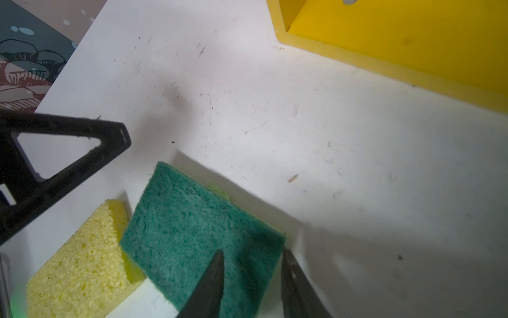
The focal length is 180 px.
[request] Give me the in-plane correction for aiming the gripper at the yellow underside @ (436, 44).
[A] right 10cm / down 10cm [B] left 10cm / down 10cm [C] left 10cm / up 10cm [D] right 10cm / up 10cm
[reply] [D] right 10cm / up 10cm
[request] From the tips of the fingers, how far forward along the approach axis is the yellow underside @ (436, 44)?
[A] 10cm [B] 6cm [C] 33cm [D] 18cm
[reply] [B] 6cm
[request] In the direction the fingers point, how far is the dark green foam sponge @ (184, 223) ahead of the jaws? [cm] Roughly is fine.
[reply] 3cm
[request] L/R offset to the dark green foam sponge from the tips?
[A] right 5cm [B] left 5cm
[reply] [B] left 5cm
